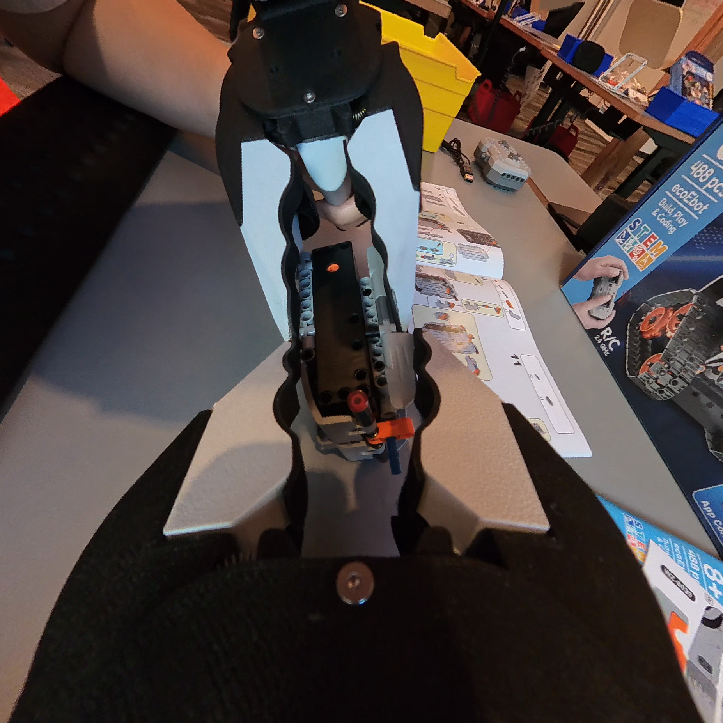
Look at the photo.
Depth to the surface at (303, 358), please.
14.5 cm.
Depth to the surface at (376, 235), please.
14.5 cm.
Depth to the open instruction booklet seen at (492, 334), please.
27.0 cm.
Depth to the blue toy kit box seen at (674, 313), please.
24.3 cm.
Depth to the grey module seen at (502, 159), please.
45.6 cm.
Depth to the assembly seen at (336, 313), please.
15.7 cm.
